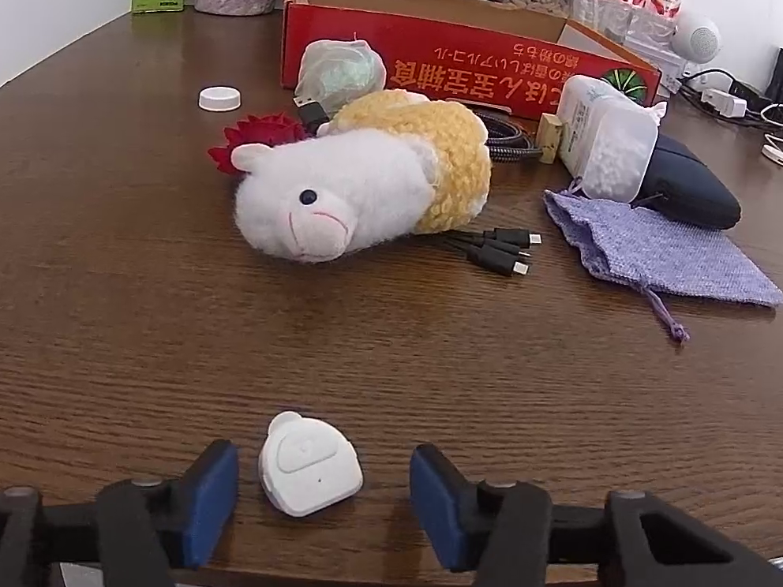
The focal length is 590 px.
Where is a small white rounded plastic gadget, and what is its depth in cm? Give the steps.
Position in the image: (311, 476)
Edge pixels: (283, 411), (326, 507)
Size in pixels = √((326 - 283)² + (507 - 411)²) = 105 px
True size ≈ 3.1 cm
Depth = focal length × true size / size in pixels = 590 × 3.1 / 105 = 17.4 cm
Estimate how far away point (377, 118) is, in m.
0.25
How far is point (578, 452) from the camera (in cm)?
19.0
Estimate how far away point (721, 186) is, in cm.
33.6
